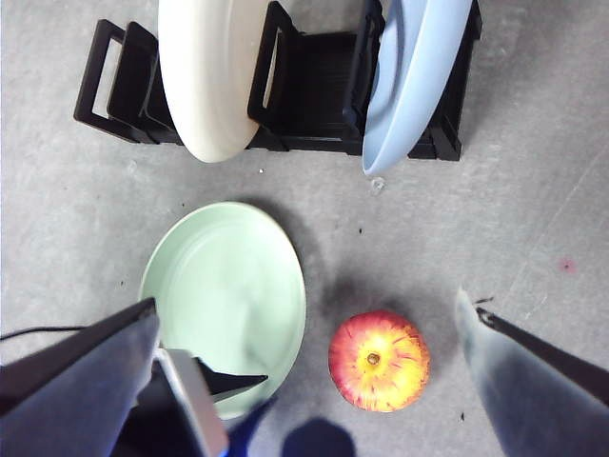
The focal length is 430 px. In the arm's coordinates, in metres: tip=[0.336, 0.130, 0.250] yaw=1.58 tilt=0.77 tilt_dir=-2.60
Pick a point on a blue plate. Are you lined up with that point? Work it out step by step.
Blue plate: at (414, 76)
Going straight down, the gripper lands at: (442, 333)
Error right in the picture: about 0.024 m (measured parallel to the ground, though from here the point appears left of the landing spot)
Error up in the picture: about 0.117 m
Picture right, in the arm's axes = (cos(yaw), sin(yaw)) = (cos(1.58), sin(1.58)) = (-0.009, 1.000)
Picture up, in the arm's axes = (-sin(yaw), cos(yaw)) = (-1.000, -0.009)
Move = error right * picture right + error up * picture up = 0.024 * (-0.009, 1.000) + 0.117 * (-1.000, -0.009) = (-0.117, 0.023) m
Target = tip + move = (0.336, 0.130) + (-0.117, 0.023) = (0.219, 0.153) m
Distance to move = sqrt((-0.117)^2 + 0.023^2) = 0.119 m
Lined up (within 0.02 m)? 0.119 >= 0.02, so no
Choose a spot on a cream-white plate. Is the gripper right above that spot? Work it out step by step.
Cream-white plate: at (205, 71)
Going straight down, the gripper lands at: (442, 333)
Error right in the picture: about -0.108 m
Error up in the picture: about 0.158 m
Picture right, in the arm's axes = (cos(yaw), sin(yaw)) = (cos(1.58), sin(1.58)) = (-0.009, 1.000)
Picture up, in the arm's axes = (-sin(yaw), cos(yaw)) = (-1.000, -0.009)
Move = error right * picture right + error up * picture up = -0.108 * (-0.009, 1.000) + 0.158 * (-1.000, -0.009) = (-0.157, -0.109) m
Target = tip + move = (0.336, 0.130) + (-0.157, -0.109) = (0.179, 0.021) m
Distance to move = sqrt((-0.157)^2 + (-0.109)^2) = 0.191 m
Lined up (within 0.02 m)? 0.191 >= 0.02, so no
